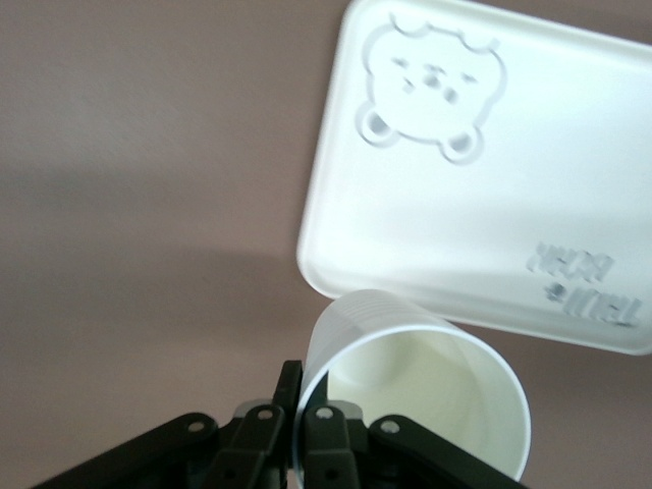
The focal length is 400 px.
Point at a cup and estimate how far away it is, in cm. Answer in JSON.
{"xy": [392, 359], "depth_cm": 20.4}
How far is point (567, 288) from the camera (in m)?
0.315
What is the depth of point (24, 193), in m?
0.290
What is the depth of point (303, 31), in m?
0.276
